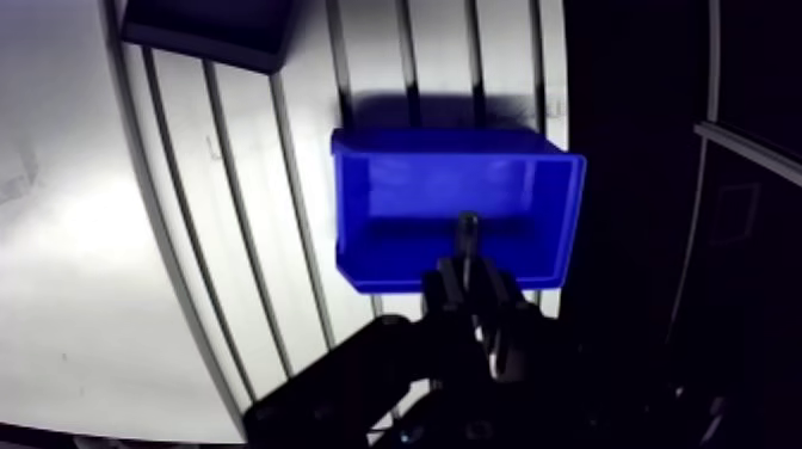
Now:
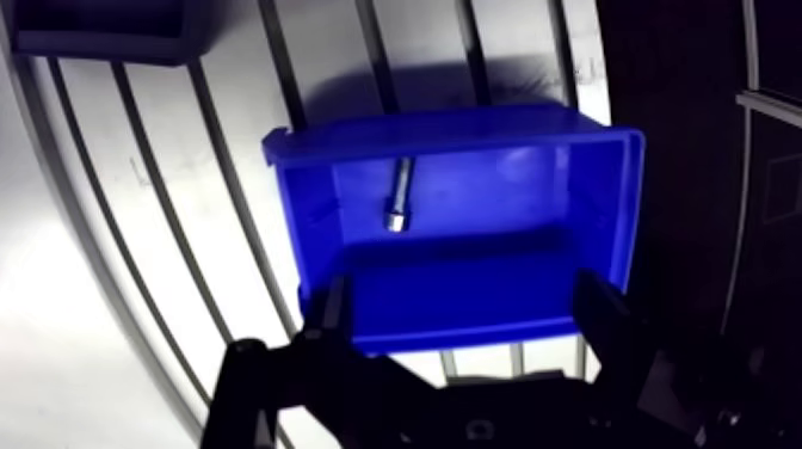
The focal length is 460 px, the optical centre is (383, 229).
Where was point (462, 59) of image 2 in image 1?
[469, 91]
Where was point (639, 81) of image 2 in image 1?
[603, 106]
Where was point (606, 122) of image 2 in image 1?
[565, 147]
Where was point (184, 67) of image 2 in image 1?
[268, 73]
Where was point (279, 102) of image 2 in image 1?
[336, 108]
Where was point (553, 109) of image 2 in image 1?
[527, 135]
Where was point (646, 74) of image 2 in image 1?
[611, 100]
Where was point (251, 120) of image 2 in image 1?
[313, 119]
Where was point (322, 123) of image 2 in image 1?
[366, 128]
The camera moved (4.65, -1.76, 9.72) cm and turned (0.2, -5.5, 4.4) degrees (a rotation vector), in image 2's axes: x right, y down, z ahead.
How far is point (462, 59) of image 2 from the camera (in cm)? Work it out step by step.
Match in image 1: (469, 91)
Lens distortion: too large to triangulate
Estimated depth ≈ 22.7 cm
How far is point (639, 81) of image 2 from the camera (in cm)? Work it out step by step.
Match in image 1: (603, 106)
Lens distortion: too large to triangulate
Estimated depth ≈ 109.0 cm
